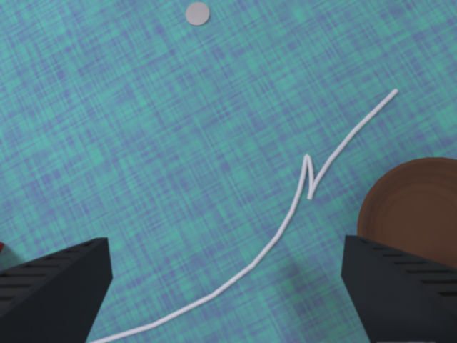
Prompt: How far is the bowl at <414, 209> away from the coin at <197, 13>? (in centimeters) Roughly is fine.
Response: 23

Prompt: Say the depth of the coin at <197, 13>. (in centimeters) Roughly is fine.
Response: 25

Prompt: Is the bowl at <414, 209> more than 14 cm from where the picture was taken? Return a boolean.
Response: true

